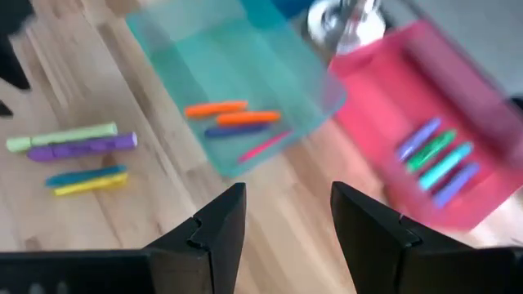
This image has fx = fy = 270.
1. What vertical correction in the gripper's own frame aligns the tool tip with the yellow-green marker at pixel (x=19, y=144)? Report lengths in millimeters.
down 51 millimeters
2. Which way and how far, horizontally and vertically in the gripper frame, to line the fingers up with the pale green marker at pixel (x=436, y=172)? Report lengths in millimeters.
right 218 millimeters / down 100 millimeters
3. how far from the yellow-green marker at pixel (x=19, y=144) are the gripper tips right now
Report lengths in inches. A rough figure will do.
around 14 inches
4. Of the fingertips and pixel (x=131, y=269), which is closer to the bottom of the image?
pixel (x=131, y=269)
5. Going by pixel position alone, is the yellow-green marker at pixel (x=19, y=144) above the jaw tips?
yes
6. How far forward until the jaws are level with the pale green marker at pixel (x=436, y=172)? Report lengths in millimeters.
around 223 millimeters
